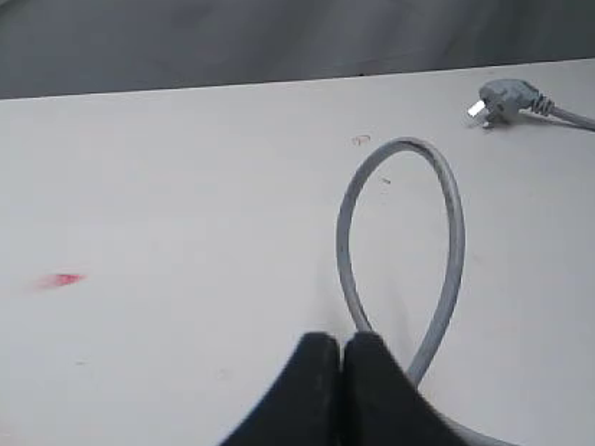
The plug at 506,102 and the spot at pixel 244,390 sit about 13.2 in from each other.
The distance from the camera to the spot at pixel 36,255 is 18.6 in.
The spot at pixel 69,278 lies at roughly 17.7 in from the camera.
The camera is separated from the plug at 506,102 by 22.2 in.
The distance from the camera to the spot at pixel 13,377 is 15.0 in.
